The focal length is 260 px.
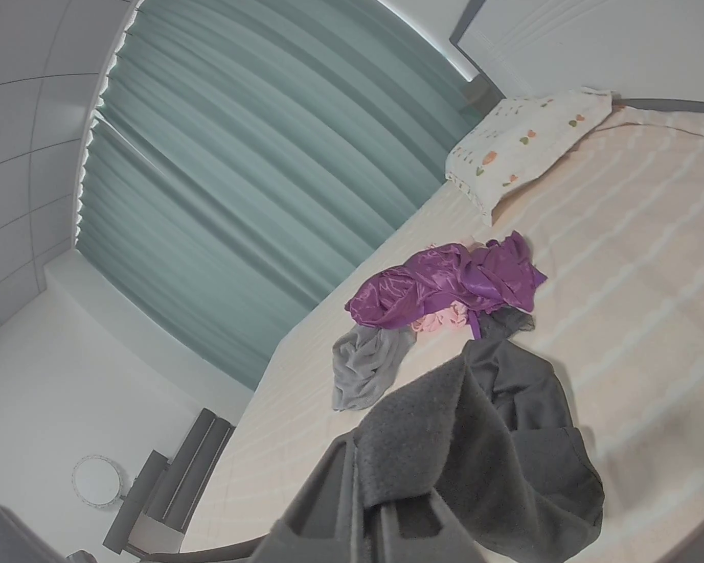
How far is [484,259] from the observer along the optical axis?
1.466 ft

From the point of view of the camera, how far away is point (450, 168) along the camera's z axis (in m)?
1.03

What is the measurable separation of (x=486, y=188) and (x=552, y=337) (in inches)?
17.46

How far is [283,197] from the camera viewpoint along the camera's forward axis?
1648mm

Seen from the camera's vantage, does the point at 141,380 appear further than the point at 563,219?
Yes

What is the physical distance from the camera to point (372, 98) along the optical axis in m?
1.31

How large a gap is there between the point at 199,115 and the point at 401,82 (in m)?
1.26

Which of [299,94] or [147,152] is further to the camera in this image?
[147,152]

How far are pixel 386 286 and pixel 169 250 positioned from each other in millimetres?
2194

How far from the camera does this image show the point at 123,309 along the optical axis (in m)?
2.32

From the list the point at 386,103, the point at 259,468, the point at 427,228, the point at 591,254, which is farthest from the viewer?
the point at 386,103

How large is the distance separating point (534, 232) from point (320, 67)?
4.796 feet

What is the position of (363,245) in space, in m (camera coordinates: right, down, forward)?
(0.073, -0.235, 1.729)

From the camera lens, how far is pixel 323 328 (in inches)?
46.40

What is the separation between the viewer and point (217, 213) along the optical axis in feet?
5.80

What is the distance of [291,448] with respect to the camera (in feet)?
2.06

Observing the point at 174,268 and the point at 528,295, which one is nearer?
the point at 528,295

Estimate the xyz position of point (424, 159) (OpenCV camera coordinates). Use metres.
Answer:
(0.412, -0.704, 1.427)

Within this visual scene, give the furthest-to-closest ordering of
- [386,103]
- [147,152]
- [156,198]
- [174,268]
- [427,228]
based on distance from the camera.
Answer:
1. [174,268]
2. [156,198]
3. [147,152]
4. [386,103]
5. [427,228]

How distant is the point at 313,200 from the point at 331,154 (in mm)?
307

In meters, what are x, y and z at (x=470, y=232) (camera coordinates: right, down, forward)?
(0.305, -0.131, 0.648)

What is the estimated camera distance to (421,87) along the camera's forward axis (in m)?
1.24

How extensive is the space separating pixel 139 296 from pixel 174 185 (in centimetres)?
143.4
